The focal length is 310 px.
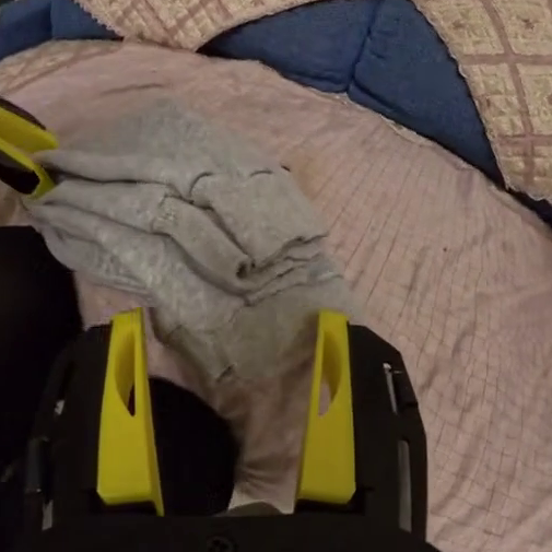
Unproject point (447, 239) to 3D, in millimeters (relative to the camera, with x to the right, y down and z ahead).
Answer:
(268, -61, 443)

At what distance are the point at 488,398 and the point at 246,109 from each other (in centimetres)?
60.7

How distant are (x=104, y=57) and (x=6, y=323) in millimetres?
852

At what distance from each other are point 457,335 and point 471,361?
0.121ft

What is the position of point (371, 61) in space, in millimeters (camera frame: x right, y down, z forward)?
(245, -535, 656)

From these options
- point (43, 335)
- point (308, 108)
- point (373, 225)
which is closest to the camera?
point (43, 335)

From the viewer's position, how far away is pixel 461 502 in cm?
23.6

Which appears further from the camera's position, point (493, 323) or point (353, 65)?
point (353, 65)

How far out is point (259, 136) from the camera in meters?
0.50

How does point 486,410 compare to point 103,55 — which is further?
point 103,55

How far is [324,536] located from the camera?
43mm

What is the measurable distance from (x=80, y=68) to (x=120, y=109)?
37.0cm

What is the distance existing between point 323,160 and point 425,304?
11.04 inches

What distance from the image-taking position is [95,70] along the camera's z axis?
0.61 meters

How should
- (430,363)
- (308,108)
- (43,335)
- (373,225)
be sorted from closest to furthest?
(43,335), (430,363), (373,225), (308,108)

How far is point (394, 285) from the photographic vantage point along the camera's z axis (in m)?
0.36

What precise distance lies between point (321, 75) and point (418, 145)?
0.30 metres

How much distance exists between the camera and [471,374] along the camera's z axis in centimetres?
31.4

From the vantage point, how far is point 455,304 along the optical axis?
14.66 inches

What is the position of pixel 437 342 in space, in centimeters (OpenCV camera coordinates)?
(19.1, 7.3, 32.9)

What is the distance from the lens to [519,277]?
45.5 centimetres

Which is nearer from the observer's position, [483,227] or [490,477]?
[490,477]

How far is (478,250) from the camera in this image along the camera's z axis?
17.80 inches
